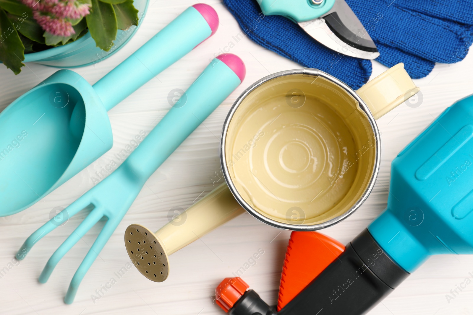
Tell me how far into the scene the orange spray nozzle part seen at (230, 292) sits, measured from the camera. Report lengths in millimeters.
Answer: The depth is 405 mm.
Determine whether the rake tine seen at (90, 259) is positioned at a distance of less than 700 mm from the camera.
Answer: yes
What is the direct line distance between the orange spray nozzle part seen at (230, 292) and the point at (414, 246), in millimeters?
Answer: My estimate is 167 mm.
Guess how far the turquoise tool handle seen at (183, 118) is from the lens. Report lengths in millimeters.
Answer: Looks like 399 mm.
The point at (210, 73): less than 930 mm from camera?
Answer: yes
